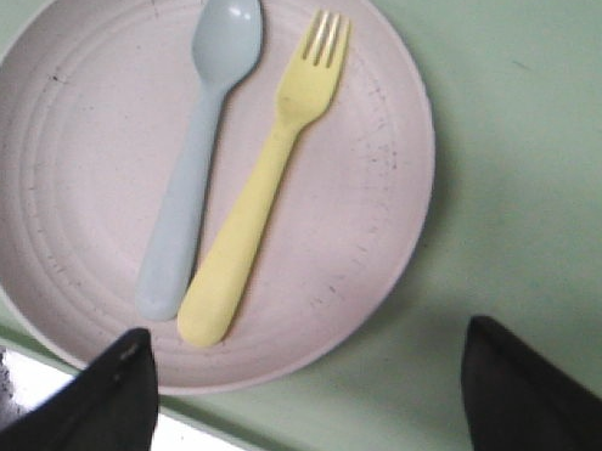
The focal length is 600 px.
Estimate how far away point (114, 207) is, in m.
0.274
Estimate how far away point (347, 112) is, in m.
0.280
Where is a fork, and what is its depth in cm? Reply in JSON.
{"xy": [311, 75], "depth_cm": 28.1}
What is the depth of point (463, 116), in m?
0.281
